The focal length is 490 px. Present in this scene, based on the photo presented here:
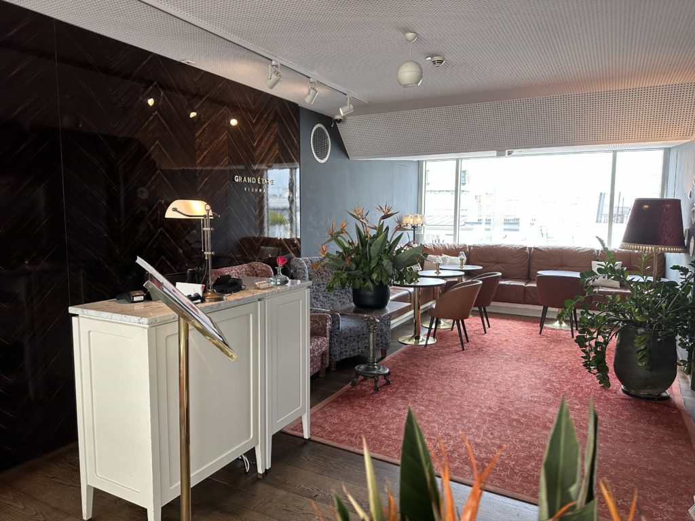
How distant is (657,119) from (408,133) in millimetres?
2611

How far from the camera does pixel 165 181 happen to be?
12.9 ft

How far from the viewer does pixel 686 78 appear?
4488mm

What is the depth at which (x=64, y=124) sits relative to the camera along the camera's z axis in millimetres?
3148

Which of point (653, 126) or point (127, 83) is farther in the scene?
point (653, 126)

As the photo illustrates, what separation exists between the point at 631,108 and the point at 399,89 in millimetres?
2346

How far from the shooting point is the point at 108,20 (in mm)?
3148

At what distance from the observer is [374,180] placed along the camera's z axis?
7.48 metres

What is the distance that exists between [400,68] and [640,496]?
309 centimetres

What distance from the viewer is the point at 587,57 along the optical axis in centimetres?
391

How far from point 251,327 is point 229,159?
2480 mm

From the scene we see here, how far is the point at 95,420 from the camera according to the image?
225 centimetres

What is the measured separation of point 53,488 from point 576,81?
5.27 m

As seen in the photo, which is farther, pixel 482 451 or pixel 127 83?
pixel 127 83

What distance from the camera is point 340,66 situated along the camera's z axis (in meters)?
4.21

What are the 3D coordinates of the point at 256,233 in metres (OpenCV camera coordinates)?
(-0.95, -0.28, 5.03)

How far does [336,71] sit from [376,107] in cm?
174

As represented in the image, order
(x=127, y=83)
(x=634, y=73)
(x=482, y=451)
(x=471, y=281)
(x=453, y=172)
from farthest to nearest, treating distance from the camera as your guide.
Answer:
(x=453, y=172)
(x=471, y=281)
(x=634, y=73)
(x=127, y=83)
(x=482, y=451)

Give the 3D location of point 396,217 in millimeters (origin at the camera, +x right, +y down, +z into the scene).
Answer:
(840, -736, 8289)

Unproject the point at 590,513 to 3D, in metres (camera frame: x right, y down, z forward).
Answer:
(0.25, 0.26, 0.50)

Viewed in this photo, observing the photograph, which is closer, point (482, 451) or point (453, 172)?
point (482, 451)

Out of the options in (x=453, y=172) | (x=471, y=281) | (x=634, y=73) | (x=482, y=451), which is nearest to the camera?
(x=482, y=451)

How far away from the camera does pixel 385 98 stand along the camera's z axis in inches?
216
